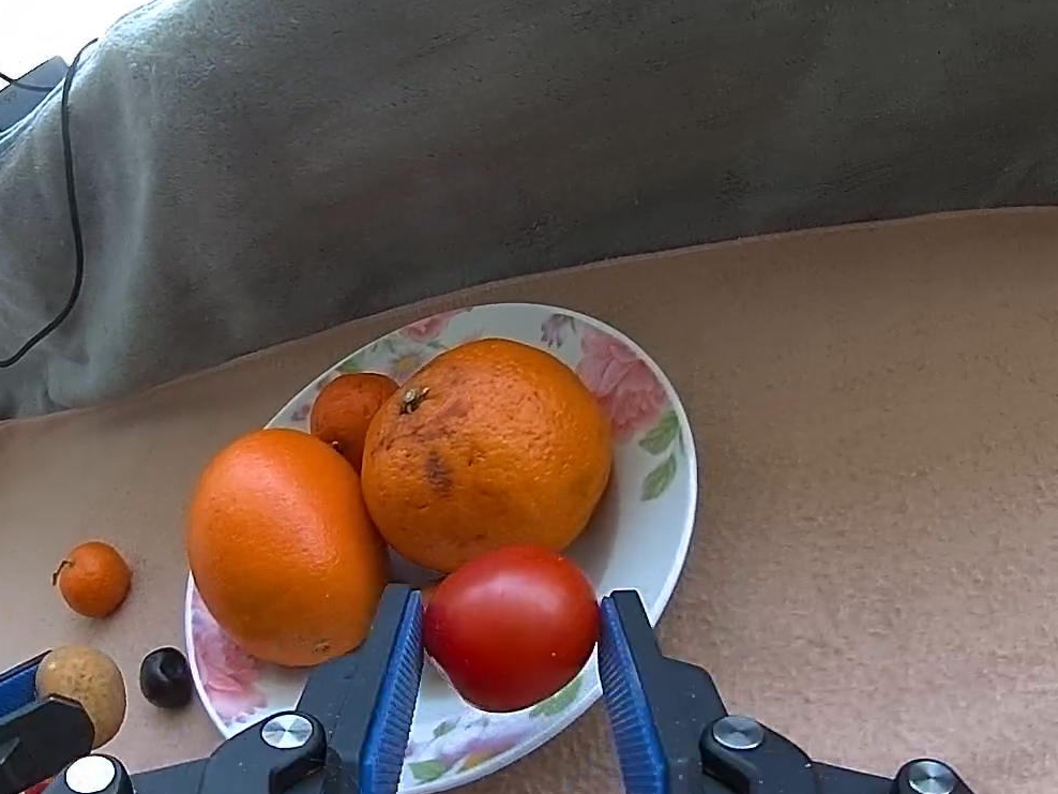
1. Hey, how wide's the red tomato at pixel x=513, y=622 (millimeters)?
31 mm or so.
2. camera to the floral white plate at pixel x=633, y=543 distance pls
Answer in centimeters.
About 17.2 cm from the camera.
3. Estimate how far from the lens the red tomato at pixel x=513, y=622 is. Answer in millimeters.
It's roughly 112 mm from the lens.
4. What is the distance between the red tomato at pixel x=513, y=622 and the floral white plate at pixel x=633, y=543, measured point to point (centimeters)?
I get 6.9 cm.
